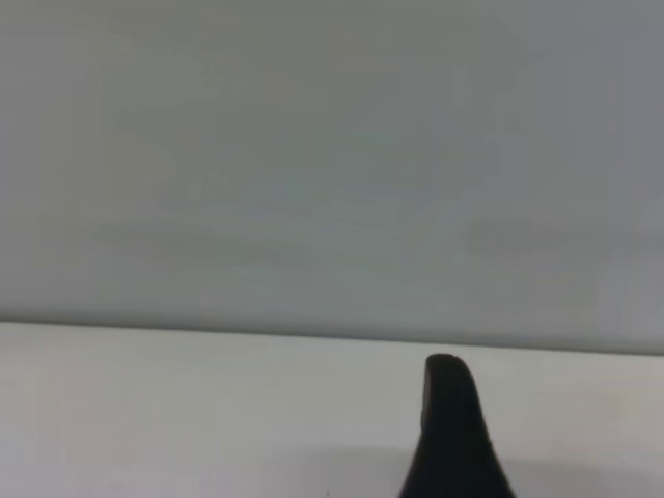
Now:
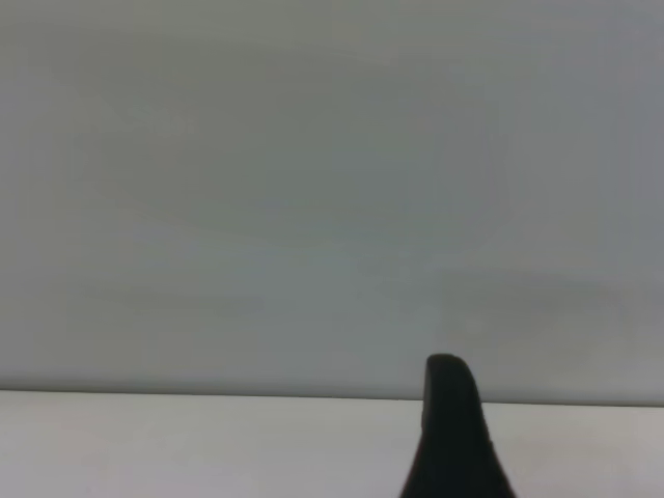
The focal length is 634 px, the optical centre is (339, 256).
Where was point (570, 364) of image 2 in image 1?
[643, 308]
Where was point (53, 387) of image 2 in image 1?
[87, 317]
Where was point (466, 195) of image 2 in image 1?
[543, 111]
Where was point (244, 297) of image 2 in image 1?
[287, 226]
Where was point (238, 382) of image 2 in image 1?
[279, 318]
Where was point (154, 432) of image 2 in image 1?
[192, 366]
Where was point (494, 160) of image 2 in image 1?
[579, 68]
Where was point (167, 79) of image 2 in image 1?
out of view
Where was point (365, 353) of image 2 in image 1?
[417, 290]
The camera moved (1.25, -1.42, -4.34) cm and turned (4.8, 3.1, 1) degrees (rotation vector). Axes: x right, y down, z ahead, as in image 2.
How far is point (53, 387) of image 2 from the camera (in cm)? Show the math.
Match in image 1: (87, 317)
Lens distortion: small
With the camera's turn undone = (87, 317) rotated by (-4.8, -3.1, -1) degrees = (45, 378)
Shift in y = 378 - 387 = -9 px, too small to triangulate
Estimated depth ~ 51.6 cm
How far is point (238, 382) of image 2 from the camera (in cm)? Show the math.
Match in image 1: (279, 318)
Lens distortion: small
With the camera's turn undone = (279, 318) rotated by (-4.8, -3.1, -1) degrees = (245, 374)
Shift in y = 374 - 382 = -8 px, too small to triangulate
Estimated depth ~ 53.5 cm
